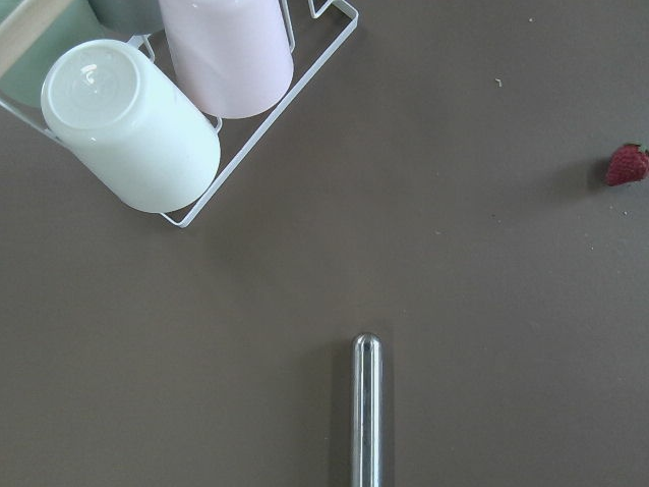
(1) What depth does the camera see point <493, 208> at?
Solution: 38.4 centimeters
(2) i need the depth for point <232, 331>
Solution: 37.0 centimeters
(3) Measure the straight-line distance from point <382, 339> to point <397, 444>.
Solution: 8.0 centimeters
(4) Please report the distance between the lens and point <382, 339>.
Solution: 37.1 centimeters
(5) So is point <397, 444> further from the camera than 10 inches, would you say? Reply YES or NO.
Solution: YES
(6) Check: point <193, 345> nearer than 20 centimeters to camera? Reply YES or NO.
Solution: NO
